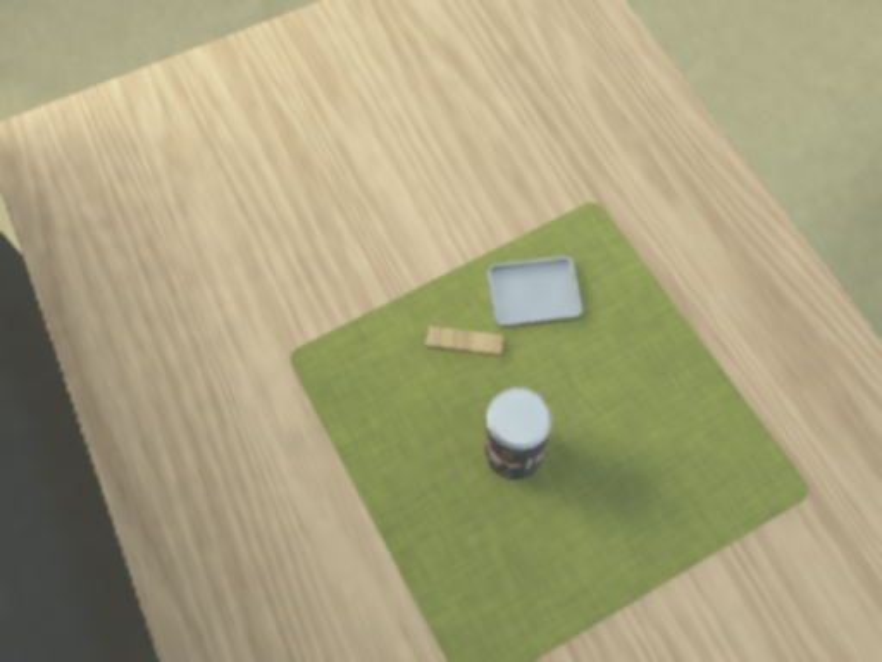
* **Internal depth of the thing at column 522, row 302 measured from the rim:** 1.0cm
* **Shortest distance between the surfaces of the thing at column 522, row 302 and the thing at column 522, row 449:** 12.2cm
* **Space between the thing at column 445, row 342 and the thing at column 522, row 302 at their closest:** 1.3cm
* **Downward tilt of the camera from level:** 65°
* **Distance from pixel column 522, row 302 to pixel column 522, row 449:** 25.0cm
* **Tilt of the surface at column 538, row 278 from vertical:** 90°
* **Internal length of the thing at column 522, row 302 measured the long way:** 9.9cm
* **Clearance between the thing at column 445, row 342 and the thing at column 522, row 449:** 8.5cm
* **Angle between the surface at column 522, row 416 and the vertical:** 90°
